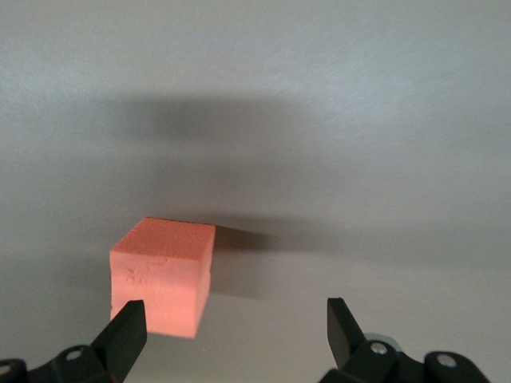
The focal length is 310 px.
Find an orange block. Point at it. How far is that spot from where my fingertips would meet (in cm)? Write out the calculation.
Where the fingertips would meet: pixel (237, 305), depth ≈ 16.4 cm
Orange block: pixel (160, 263), depth ≈ 20.7 cm
Forward = object depth - fingertip depth = 20.7 - 16.4 = 4.3 cm
Right of the fingertips ≈ -5.4 cm
Down from the fingertips ≈ -1.2 cm
Straight-line distance = √(forward² + right² + down²) = √(4.3² + (-5.4)² + (-1.2)²) = 7.0 cm
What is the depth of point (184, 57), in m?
0.227
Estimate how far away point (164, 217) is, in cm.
26.3
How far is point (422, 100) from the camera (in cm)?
22.5
